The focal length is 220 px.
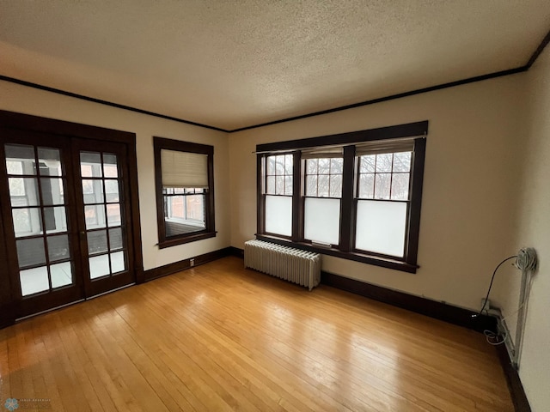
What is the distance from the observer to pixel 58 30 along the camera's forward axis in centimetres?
160

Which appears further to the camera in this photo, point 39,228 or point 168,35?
point 39,228

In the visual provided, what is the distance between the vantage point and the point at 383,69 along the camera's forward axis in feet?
7.08

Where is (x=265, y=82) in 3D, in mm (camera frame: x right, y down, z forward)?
(-100, -1364, 2445)

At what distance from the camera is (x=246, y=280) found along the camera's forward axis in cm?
373

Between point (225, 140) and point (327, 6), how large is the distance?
358cm

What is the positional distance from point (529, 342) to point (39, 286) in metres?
4.84

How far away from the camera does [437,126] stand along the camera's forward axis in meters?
2.52

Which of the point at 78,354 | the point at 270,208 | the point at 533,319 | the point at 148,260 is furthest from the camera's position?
the point at 270,208

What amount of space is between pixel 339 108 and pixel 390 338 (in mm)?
2957

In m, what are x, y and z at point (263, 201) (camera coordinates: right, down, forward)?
(-0.23, -0.09, 4.33)

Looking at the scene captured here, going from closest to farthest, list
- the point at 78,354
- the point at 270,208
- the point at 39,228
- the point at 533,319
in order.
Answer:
the point at 533,319 → the point at 78,354 → the point at 39,228 → the point at 270,208

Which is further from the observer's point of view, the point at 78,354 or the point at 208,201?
the point at 208,201

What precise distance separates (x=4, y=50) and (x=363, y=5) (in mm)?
2840

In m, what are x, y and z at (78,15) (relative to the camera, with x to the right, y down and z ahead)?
(-1.29, -1.25, 1.46)

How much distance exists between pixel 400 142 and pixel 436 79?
702 mm

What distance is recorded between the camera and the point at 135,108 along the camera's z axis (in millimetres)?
3297

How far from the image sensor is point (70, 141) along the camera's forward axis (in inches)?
110

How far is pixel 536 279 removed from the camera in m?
1.60

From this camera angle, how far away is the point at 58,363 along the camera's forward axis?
6.44ft

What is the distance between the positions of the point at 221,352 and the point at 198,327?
0.51 m

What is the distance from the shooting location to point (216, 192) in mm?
4598

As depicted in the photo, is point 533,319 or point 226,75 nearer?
point 533,319
